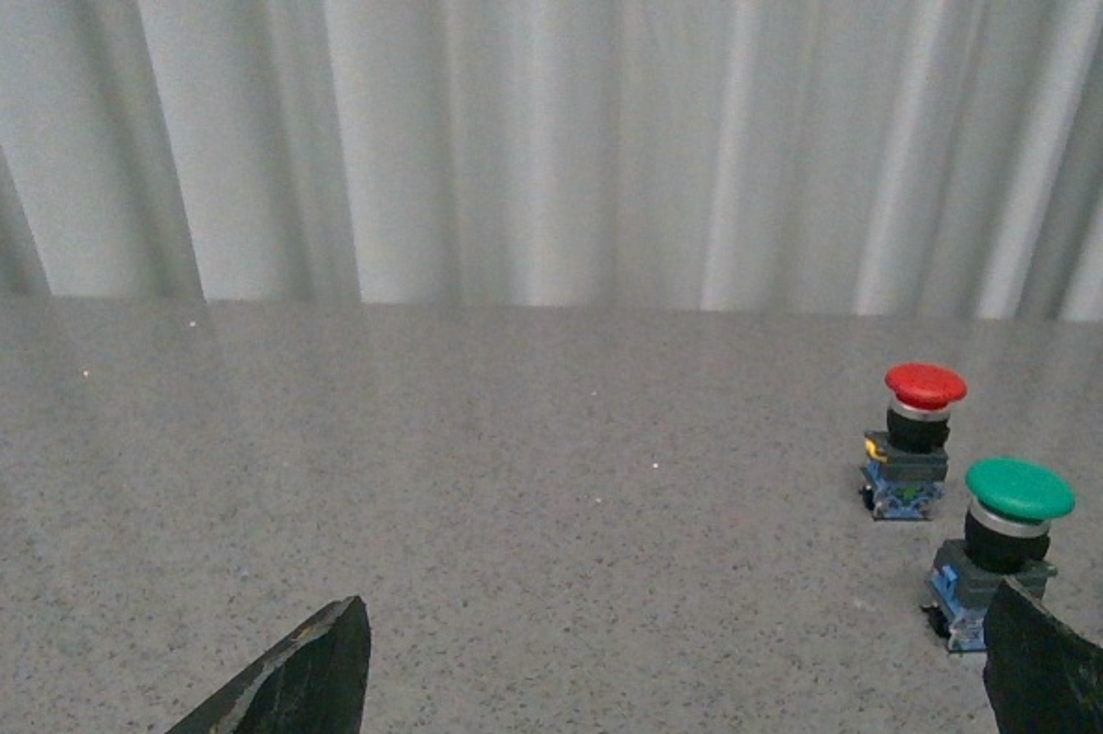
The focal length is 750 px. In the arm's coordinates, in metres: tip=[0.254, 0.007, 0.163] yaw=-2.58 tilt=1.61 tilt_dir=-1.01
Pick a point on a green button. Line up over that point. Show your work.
Green button: at (1025, 492)
Spot straight below the gripper: below the image
Error right in the image ≈ 0.155 m
Error up in the image ≈ 0.158 m
Image right, in the arm's axes = (cos(yaw), sin(yaw)) = (cos(-2.58), sin(-2.58)) = (-0.846, -0.533)
Image up, in the arm's axes = (-sin(yaw), cos(yaw)) = (0.533, -0.846)
Move = error right * image right + error up * image up = 0.155 * (-0.846, -0.533) + 0.158 * (0.533, -0.846) = (-0.047, -0.216) m
Goal = tip + move = (0.254, 0.007) + (-0.047, -0.216) = (0.207, -0.209) m
Length of the move = sqrt((-0.047)^2 + (-0.216)^2) = 0.221 m
Already lined up (within 0.02 m)? 0.221 >= 0.02, so no
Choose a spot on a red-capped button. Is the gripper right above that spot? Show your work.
Red-capped button: at (925, 386)
Spot straight below the gripper: below the image
Error right in the image ≈ 0.152 m
Error up in the image ≈ 0.249 m
Image right, in the arm's axes = (cos(yaw), sin(yaw)) = (cos(-2.58), sin(-2.58)) = (-0.846, -0.533)
Image up, in the arm's axes = (-sin(yaw), cos(yaw)) = (0.533, -0.846)
Move = error right * image right + error up * image up = 0.152 * (-0.846, -0.533) + 0.249 * (0.533, -0.846) = (0.004, -0.292) m
Goal = tip + move = (0.254, 0.007) + (0.004, -0.292) = (0.258, -0.285) m
Length of the move = sqrt(0.004^2 + (-0.292)^2) = 0.292 m
Lined up (within 0.02 m)? 0.292 >= 0.02, so no
